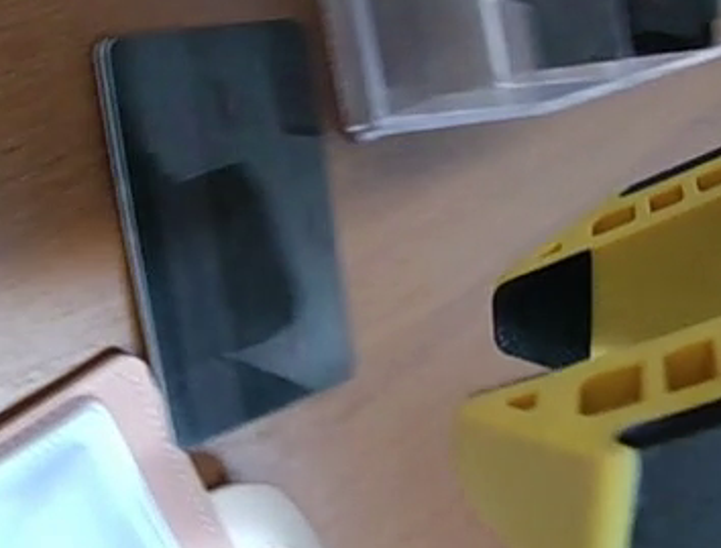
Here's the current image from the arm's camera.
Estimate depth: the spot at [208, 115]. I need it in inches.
About 7 in.
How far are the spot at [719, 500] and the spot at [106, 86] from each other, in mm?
About 128 mm.
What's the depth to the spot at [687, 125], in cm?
About 33 cm.
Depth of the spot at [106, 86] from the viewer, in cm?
About 16 cm.
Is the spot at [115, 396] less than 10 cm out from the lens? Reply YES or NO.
NO.
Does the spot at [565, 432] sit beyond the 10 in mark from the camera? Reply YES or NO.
NO.
